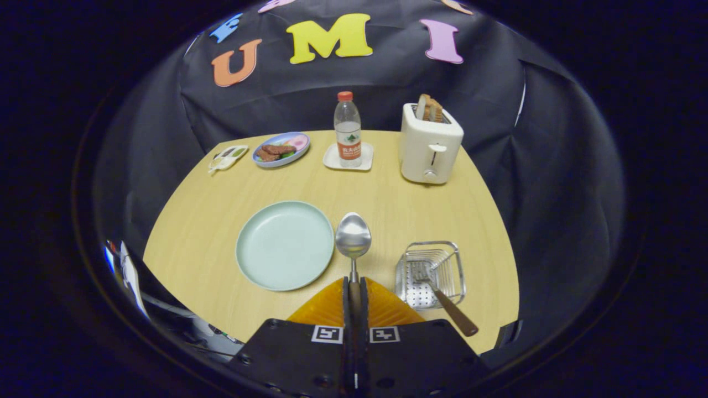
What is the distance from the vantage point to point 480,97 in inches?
19.09

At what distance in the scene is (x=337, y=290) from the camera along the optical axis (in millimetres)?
116

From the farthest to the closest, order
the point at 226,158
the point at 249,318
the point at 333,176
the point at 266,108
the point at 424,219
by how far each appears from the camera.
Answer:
1. the point at 266,108
2. the point at 226,158
3. the point at 333,176
4. the point at 424,219
5. the point at 249,318

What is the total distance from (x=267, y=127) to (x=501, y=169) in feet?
4.007

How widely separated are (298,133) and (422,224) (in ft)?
1.820

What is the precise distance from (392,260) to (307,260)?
0.502ft

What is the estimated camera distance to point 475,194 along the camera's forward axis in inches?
15.35

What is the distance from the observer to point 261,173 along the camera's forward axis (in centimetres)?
49.4

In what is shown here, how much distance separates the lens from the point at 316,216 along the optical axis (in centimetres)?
35.3

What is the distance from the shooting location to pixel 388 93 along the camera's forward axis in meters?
0.585

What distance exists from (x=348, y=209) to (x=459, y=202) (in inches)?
10.38

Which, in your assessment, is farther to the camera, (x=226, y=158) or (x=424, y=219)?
(x=226, y=158)

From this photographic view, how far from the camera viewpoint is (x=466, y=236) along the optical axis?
1.034 feet

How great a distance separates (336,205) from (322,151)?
26.0cm

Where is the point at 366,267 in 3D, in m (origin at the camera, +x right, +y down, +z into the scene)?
(0.013, 0.129, 0.291)

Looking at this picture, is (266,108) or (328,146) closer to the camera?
(328,146)

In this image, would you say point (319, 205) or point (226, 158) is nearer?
point (319, 205)

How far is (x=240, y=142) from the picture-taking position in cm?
67.7

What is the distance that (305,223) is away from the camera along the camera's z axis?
1.161 ft

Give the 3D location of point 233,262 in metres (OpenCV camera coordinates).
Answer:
(-0.268, 0.146, 0.289)

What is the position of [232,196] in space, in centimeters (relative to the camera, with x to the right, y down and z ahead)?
(-37.4, -2.1, 42.7)

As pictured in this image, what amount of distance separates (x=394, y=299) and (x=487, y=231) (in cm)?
33.7

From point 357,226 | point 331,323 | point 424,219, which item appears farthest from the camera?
point 424,219
